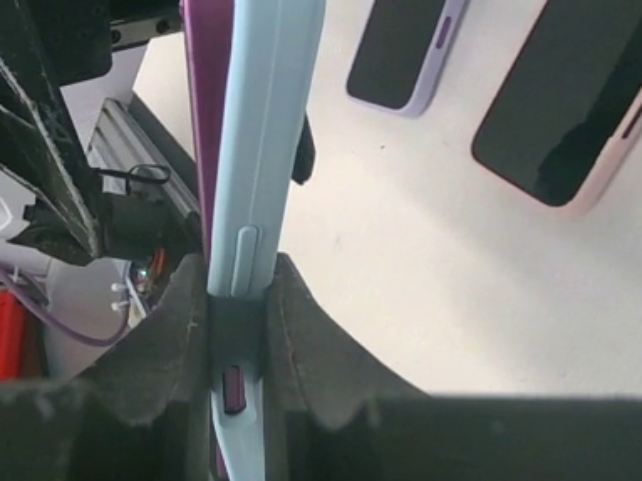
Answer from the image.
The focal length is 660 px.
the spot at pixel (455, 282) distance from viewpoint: 359 millimeters.
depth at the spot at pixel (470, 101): 370 millimeters.
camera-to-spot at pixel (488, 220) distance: 349 millimeters.
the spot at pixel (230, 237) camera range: 107 millimeters.
